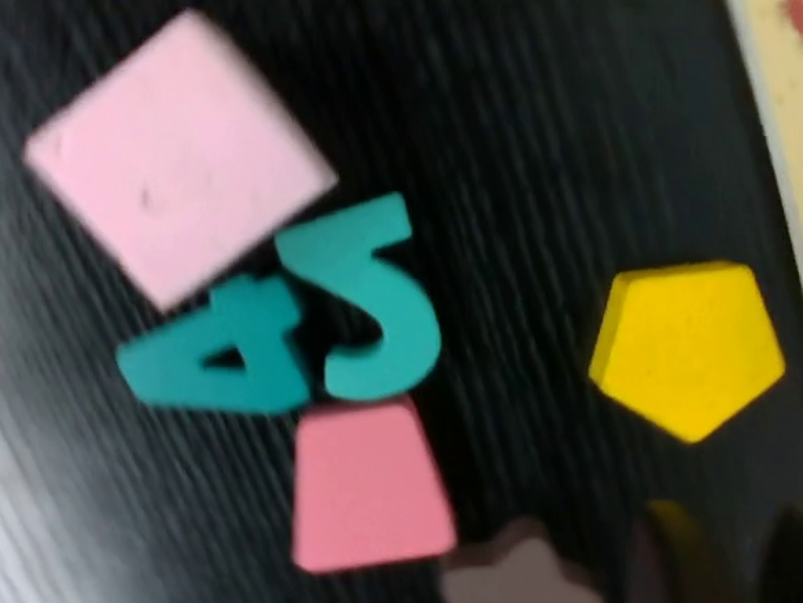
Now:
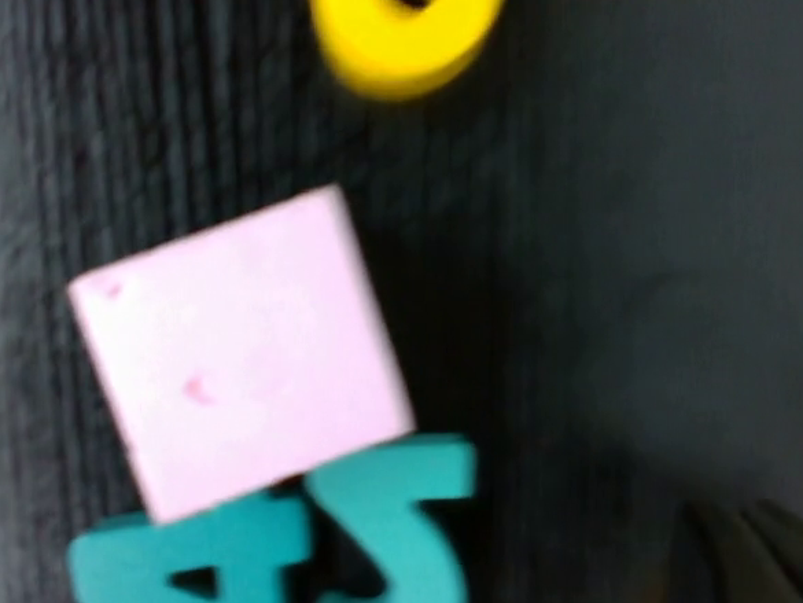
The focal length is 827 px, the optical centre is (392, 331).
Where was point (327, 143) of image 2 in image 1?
out of view
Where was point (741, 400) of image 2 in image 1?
[674, 84]
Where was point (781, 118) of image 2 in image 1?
out of view
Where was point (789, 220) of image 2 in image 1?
out of view
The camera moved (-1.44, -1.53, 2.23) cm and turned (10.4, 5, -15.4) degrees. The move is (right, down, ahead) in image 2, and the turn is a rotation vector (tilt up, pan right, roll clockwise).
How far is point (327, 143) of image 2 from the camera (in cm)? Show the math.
Match in image 1: out of view, so can't triangulate
Depth by eye ≈ 13.7 cm
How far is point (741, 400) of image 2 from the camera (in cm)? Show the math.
Match in image 1: (674, 84)
Lens distortion: small
Without the rotation = (674, 84) rotated by (-10.4, -5, 15.4) degrees = (622, 312)
Disparity in x = 622 - 741 = -119 px
Pixels from centre = 622 - 392 = 230 px
Depth = (focal length * move right - pixels from centre * move ahead) / disparity = (827 * (-1.44) - 230 * 2.23) / (-119) = (-1190.88 - 512.9) / (-119) = -1703.78 / (-119) = 14.3 cm
